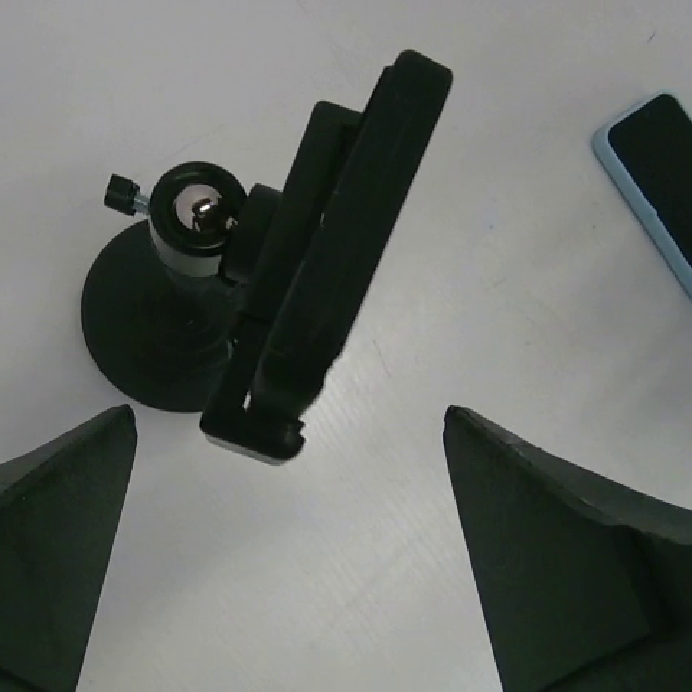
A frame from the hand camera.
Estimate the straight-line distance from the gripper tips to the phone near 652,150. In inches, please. about 14.8 inches
